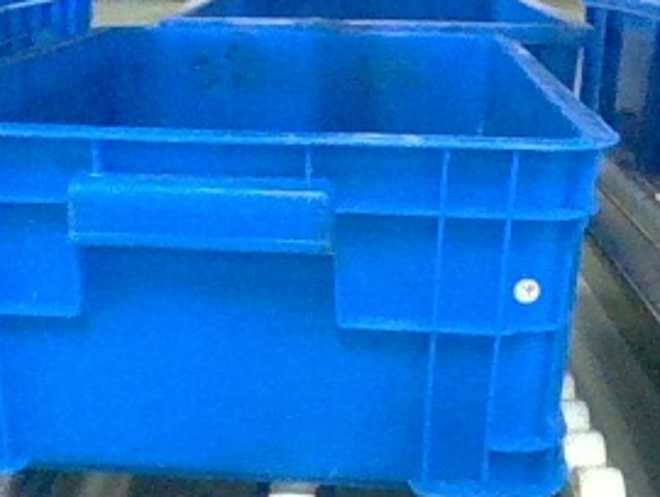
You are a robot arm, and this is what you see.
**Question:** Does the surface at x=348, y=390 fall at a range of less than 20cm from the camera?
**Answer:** No

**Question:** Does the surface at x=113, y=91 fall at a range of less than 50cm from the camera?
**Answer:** No

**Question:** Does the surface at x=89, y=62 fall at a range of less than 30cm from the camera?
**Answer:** No

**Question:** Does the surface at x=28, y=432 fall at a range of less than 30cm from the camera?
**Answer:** No

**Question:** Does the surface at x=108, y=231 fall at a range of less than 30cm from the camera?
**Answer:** No

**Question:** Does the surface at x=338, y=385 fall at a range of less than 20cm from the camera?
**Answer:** No

